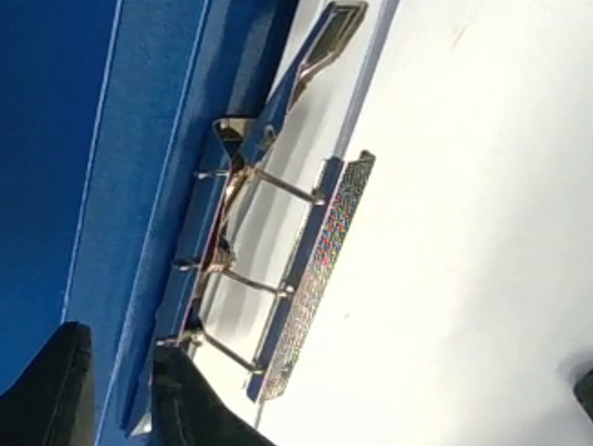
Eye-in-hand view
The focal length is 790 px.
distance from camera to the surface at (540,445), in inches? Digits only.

11.9

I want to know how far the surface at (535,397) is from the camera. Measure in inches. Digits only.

11.3

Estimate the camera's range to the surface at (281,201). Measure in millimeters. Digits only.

184

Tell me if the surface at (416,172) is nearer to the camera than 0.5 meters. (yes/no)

yes

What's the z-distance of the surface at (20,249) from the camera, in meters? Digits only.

0.151

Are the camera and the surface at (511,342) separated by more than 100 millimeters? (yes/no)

yes

